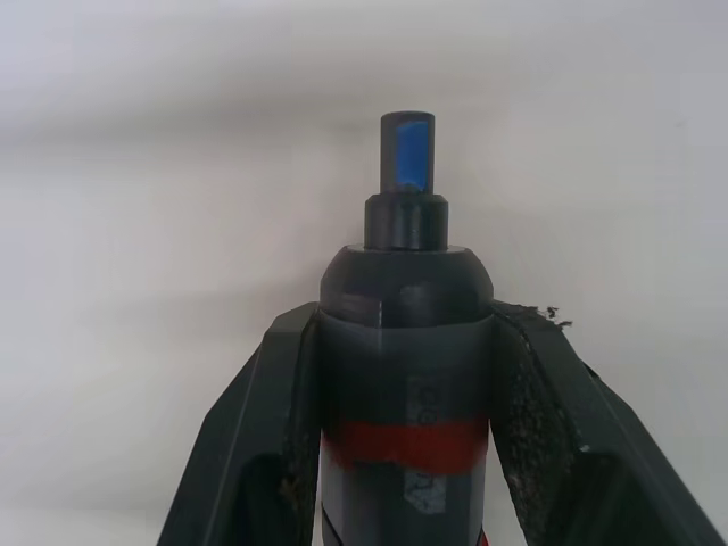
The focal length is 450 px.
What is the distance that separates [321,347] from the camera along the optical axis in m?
0.085

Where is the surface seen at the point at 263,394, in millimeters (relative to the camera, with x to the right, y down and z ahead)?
(-15, 18, 66)

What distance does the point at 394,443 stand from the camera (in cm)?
7.9

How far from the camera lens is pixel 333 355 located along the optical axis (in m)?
0.083

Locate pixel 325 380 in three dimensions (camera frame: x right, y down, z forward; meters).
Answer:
(-0.007, 0.020, 0.085)

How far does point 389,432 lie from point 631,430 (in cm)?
3.8

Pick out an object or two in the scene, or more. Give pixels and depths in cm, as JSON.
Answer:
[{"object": "tip socket", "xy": [406, 159], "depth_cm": 8.2}]

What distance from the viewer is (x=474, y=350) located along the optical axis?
0.261 ft

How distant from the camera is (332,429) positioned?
8.6 cm

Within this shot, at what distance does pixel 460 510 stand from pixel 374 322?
3.9 cm

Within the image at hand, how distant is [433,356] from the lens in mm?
77

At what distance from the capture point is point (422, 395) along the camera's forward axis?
0.078 metres

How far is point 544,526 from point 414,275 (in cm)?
4.2

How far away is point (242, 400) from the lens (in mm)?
67

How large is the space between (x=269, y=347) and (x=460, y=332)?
0.033 meters
